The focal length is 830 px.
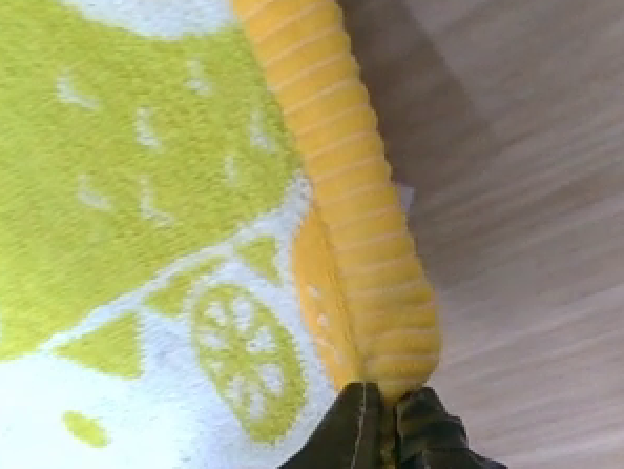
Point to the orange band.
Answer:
(297, 76)

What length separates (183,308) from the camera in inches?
7.03

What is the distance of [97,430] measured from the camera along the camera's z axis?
214 mm

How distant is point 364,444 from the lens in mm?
113

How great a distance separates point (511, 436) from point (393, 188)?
69 millimetres

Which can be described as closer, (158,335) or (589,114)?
(589,114)

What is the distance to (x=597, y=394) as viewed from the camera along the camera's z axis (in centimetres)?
16.0

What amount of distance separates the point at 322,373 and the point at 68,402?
2.92 inches

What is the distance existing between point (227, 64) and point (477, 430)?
0.092m

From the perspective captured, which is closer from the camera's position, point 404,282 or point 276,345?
point 404,282

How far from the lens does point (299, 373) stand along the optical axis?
0.178 m

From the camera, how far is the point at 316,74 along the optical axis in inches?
5.23

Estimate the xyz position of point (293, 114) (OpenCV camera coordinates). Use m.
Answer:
(-0.003, -0.019, 0.136)

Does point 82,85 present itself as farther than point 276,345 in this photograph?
No

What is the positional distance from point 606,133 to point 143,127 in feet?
0.268

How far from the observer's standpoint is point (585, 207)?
0.140 m

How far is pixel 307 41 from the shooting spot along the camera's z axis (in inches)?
5.16

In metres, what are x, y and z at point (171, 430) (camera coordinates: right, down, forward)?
(-0.034, 0.048, 0.204)
